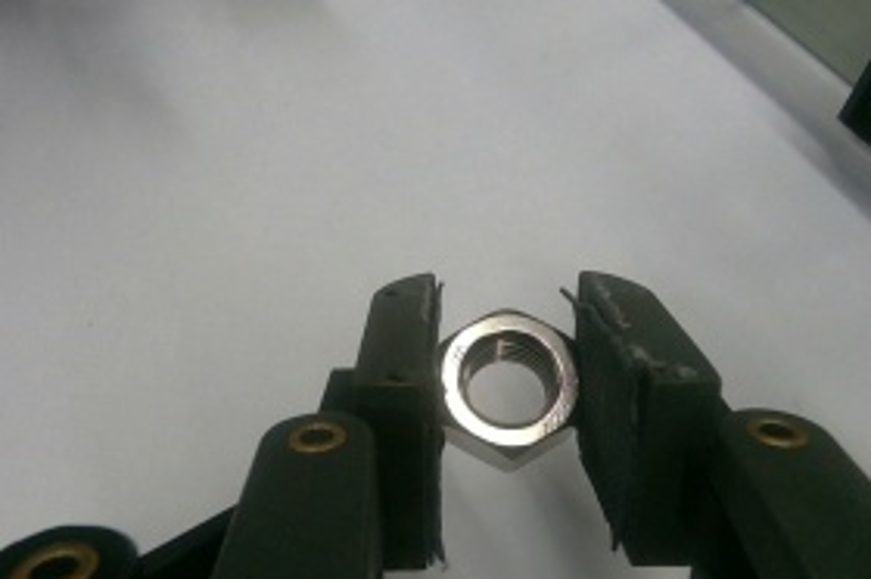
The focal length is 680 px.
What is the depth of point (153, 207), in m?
0.174
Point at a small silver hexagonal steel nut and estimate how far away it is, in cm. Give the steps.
Position in the image: (508, 337)
Edges: (508, 312), (508, 468)
Size in pixels = 468 - 312 = 156 px
Actual size: about 2.2 cm
Depth = focal length * actual size / size in pixels = 680 * 2.2 / 156 = 9.6 cm
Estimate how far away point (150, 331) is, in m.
0.158
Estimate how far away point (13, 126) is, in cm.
19.7
